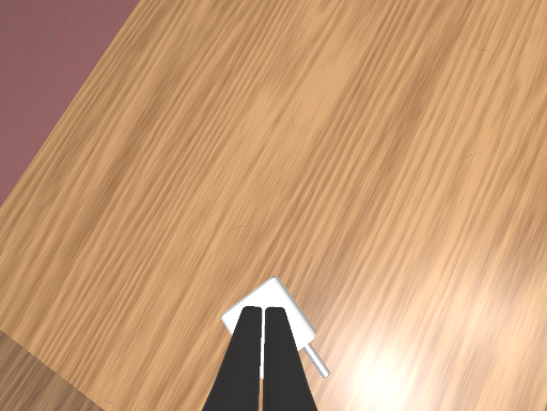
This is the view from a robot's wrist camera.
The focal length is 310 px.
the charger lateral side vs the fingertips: right
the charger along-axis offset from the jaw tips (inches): 1
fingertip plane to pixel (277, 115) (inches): 5
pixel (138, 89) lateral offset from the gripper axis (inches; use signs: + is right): -3
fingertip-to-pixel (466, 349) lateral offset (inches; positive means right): 4
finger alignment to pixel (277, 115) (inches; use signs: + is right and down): 0, -2
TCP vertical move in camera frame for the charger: down
